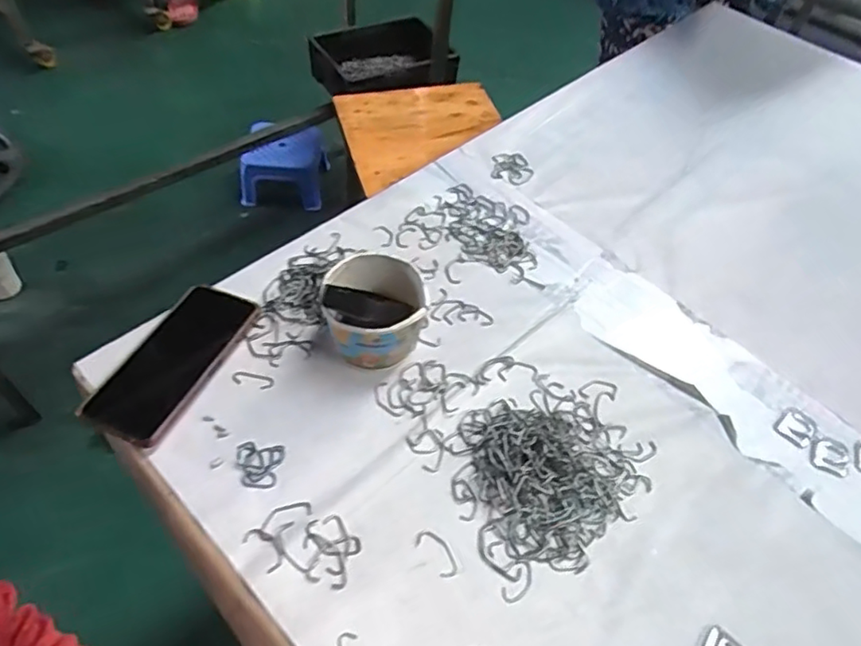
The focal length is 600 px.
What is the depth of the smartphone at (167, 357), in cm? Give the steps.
Opposite edges: (238, 296), (109, 433)
Real span parallel to the image plane ≈ 17.3 cm
Apparent span = sqrt((238 - 109)^2 + (433 - 296)^2) = 188 px
Distance from the camera = focal length * real span / apparent span = 600 * 17.3 / 188 = 55.2 cm
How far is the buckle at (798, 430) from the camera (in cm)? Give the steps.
Opposite edges: (779, 416), (812, 439)
Real span parallel to the image plane ≈ 3.9 cm
Apparent span = sqrt((812 - 779)^2 + (439 - 416)^2) = 40 px
Distance from the camera = focal length * real span / apparent span = 600 * 3.9 / 40 = 58.5 cm
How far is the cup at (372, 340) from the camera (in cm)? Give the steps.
Opposite edges: (374, 252), (374, 369)
Real span parallel to the image plane ≈ 10.9 cm
Apparent span = 369 - 252 = 117 px
Distance from the camera = focal length * real span / apparent span = 600 * 10.9 / 117 = 55.9 cm
